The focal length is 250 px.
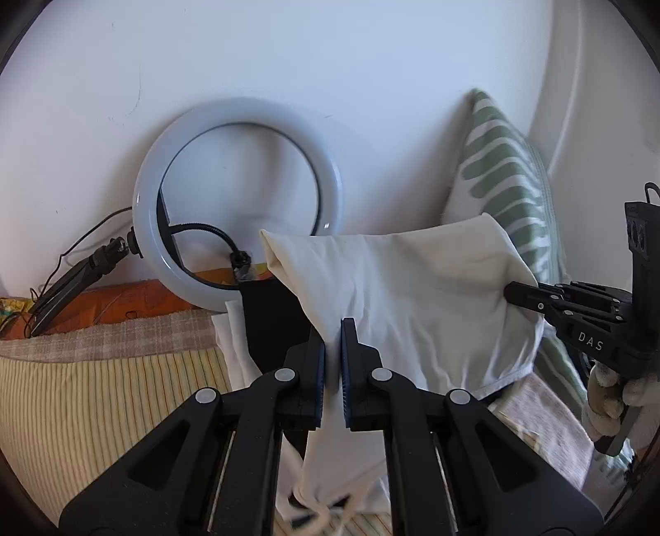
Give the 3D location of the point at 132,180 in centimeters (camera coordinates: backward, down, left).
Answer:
(-21.5, -9.0, 22.4)

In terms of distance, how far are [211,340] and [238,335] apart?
80 mm

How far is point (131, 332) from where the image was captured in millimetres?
218

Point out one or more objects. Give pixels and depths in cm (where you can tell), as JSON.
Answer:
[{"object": "black folded cloth", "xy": [272, 321], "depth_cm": 19.8}, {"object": "striped bed cover", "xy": [103, 412]}, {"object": "small cream-white garment", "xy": [412, 288], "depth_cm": 18.3}, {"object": "white ring light", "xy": [237, 197]}]

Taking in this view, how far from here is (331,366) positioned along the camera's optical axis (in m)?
0.10

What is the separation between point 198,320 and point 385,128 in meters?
0.38

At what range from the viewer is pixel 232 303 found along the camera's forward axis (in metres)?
0.22

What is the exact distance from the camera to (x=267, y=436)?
5.0 cm

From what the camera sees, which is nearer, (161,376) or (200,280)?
(161,376)

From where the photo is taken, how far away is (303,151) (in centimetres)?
27.5

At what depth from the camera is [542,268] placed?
1.252ft

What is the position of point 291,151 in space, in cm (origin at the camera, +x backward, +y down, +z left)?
(-29.9, -13.6, 4.8)

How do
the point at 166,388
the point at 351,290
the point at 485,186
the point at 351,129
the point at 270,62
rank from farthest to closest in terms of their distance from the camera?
the point at 485,186, the point at 351,129, the point at 270,62, the point at 166,388, the point at 351,290

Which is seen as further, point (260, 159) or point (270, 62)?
point (260, 159)

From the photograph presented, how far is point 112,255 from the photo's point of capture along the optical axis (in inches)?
8.27

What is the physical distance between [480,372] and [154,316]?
341 mm

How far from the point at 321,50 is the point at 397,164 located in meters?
0.24

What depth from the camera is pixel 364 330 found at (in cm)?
15.4
